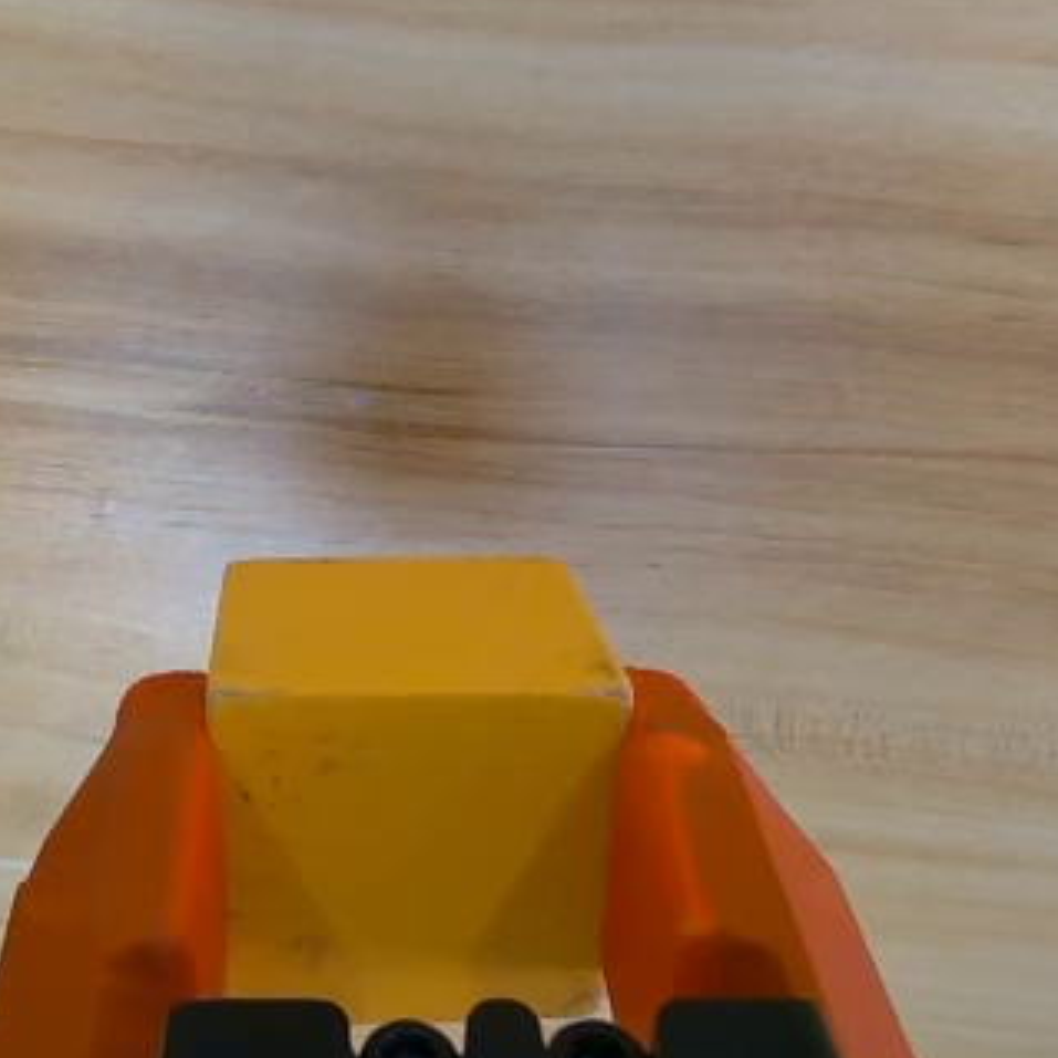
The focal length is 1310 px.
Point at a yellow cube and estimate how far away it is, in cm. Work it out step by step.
Pixel: (416, 718)
Opposite edges: (227, 791), (611, 791)
Apparent size = 611 − 227 = 384 px
True size ≈ 3.9 cm
Distance = focal length × true size ÷ apparent size = 1310 × 3.9 ÷ 384 = 13.3 cm
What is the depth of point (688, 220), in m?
0.217
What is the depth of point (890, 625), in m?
0.242
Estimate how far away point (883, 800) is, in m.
0.255
